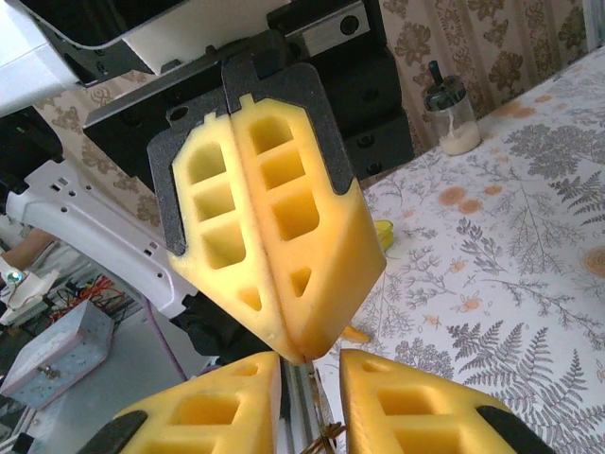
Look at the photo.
Operator: Which is the more faraway one, the point at (155, 340) or the point at (279, 250)?
Robot: the point at (155, 340)
Operator: distance camera the point at (25, 161)
(in centimeters) Roughly is fine.
Robot: 34 cm
Operator: How far away does the point at (54, 159) sit from the point where this was shot? (in centimeters) Roughly is fine.
Robot: 36 cm
Operator: How far is the point at (429, 398) from me, looking through this camera? (in centimeters) Roughly is fine.
Robot: 7 cm
Operator: Which one is closer up, the point at (90, 417) or the point at (304, 331)?
Robot: the point at (304, 331)
Operator: How far is the point at (429, 398) away from the point at (304, 331)? (in centimeters) Roughly is fine.
Robot: 3 cm
